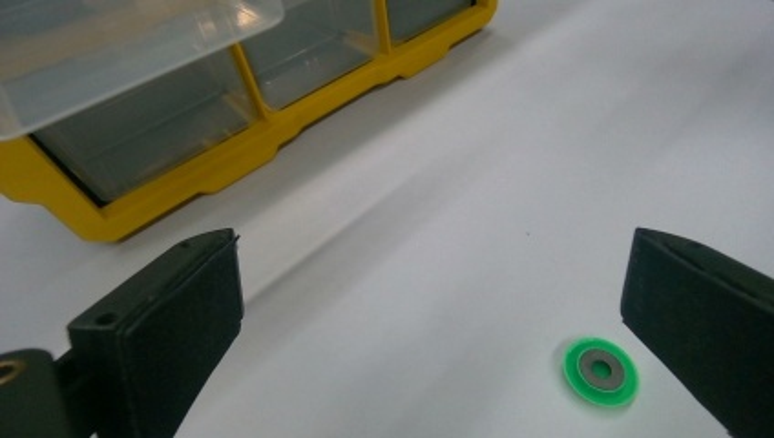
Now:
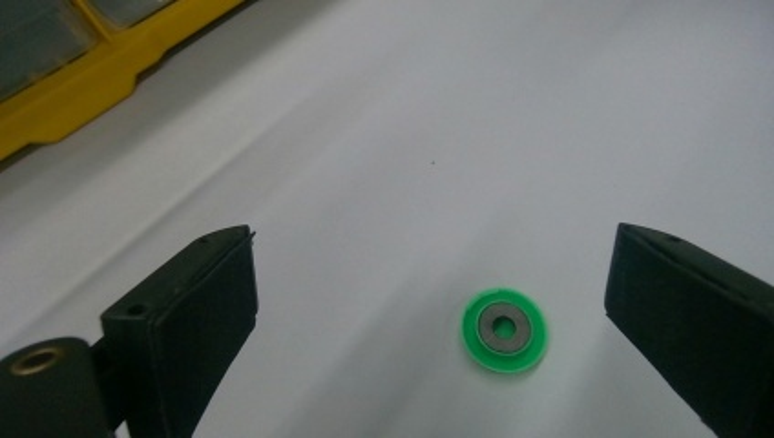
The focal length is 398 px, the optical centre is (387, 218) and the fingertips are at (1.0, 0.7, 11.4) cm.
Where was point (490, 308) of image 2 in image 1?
[588, 353]
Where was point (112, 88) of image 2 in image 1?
[261, 154]
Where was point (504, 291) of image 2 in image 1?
[599, 340]
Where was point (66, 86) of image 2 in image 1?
[231, 152]
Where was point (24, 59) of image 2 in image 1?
[200, 130]
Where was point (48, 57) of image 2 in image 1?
[218, 129]
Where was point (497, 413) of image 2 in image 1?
out of view
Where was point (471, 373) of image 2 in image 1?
[574, 405]
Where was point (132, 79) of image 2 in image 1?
[275, 148]
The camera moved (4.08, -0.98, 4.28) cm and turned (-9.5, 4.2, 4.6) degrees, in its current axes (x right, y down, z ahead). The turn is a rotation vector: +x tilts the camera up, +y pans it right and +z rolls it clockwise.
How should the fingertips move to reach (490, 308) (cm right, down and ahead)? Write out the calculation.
Same point in image 1: (588, 353)
Lens distortion: small
With the camera's turn undone = (588, 353) rotated by (9.5, -4.2, -4.6) degrees = (553, 266)
Shift in x = 553 - 490 = 63 px
Pixels from centre = 553 - 387 = 166 px
Depth = (focal length * move right - pixels from centre * move ahead) / shift = (398 * 4.08 - 166 * 4.28) / 63 = (1623.84 - 710.48) / 63 = 913.36 / 63 = 14.5 cm
Right of the camera = (x - centre x) * depth / focal length = (490 - 387) * 14.5 / 398 = 3.8 cm
Down from the camera = (y - centre y) * depth / focal length = (308 - 218) * 14.5 / 398 = 3.3 cm
Offset = (right, down, depth) - fingertips = (3.8, 3.3, 14.5) - (1.0, 0.7, 11.4) = (2.8, 2.6, 3.1) cm
Between the fingers? no
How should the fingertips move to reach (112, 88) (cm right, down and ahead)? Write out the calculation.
Same point in image 1: (261, 154)
Lens distortion: small
With the camera's turn undone = (261, 154) rotated by (9.5, -4.2, -4.6) degrees = (214, 93)
Shift in x = 214 - 112 = 102 px
Pixels from centre = 214 - 387 = -173 px
Depth = (focal length * move right - pixels from centre * move ahead) / shift = (398 * 4.08 - (-173) * 4.28) / 102 = (1623.84 - (-740.44)) / 102 = 2364.28 / 102 = 23.2 cm
Right of the camera: about -16.3 cm
Down from the camera: about -7.7 cm
Offset = (right, down, depth) - fingertips = (-16.3, -7.7, 23.2) - (1.0, 0.7, 11.4) = (-17.3, -8.4, 11.8) cm
Between the fingers? no
